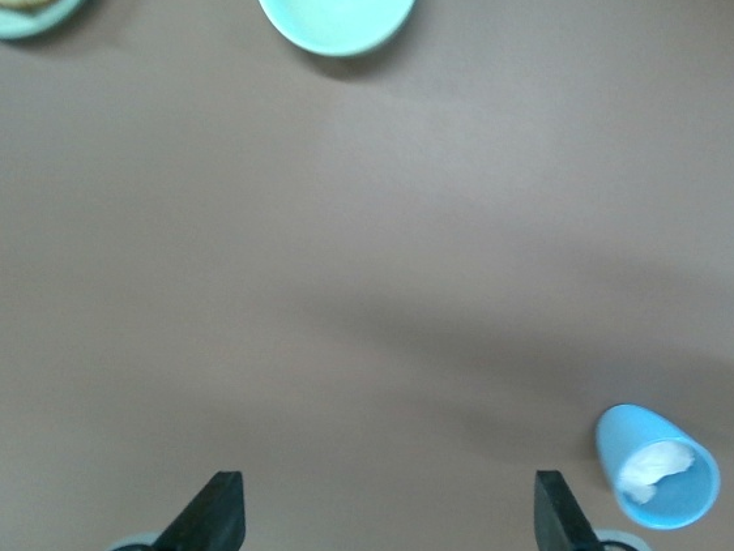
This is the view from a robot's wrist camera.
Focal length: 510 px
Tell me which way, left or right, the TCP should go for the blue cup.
right
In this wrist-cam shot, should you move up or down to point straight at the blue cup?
down
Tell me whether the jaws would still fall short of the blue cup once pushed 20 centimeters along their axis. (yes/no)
yes
